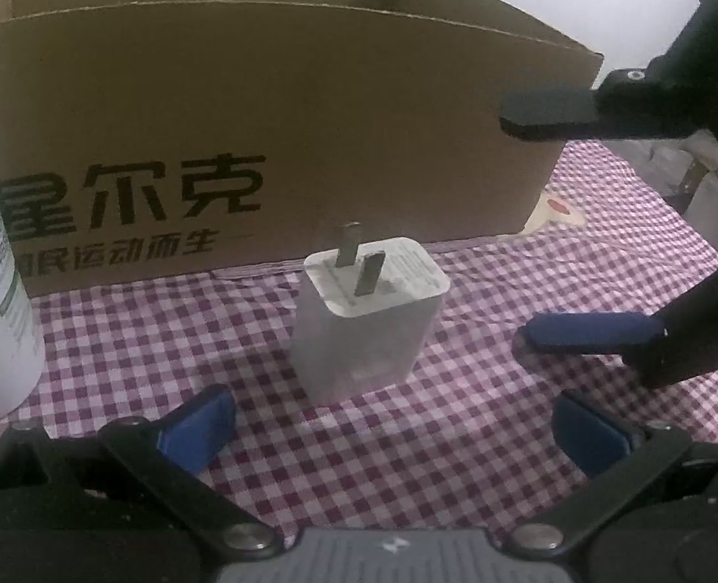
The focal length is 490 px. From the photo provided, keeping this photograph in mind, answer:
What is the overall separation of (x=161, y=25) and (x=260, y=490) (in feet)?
0.46

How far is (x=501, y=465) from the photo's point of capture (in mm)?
160

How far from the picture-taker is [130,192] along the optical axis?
159 mm

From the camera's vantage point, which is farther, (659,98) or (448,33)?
(448,33)

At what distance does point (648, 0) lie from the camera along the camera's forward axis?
176.2 cm

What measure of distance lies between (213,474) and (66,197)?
0.346 ft

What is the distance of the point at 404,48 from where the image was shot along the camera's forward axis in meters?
0.16

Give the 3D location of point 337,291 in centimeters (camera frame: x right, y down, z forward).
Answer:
(-0.6, 0.0, 14.4)

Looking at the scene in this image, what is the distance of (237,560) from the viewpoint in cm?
6.0

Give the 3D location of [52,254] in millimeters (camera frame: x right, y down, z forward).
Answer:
(-117, -13, 162)

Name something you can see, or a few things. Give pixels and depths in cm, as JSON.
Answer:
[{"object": "open cardboard box", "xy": [257, 94], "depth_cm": 15.1}, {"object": "white charger", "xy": [365, 317], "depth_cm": 14.1}]

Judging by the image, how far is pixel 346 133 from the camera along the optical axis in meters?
0.18

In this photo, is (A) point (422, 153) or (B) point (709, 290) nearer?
(B) point (709, 290)

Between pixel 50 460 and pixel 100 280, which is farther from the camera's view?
pixel 100 280

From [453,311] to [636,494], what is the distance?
146 mm

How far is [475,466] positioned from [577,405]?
5.6 centimetres

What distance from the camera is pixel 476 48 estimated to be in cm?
16.8

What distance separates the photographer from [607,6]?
171.3cm
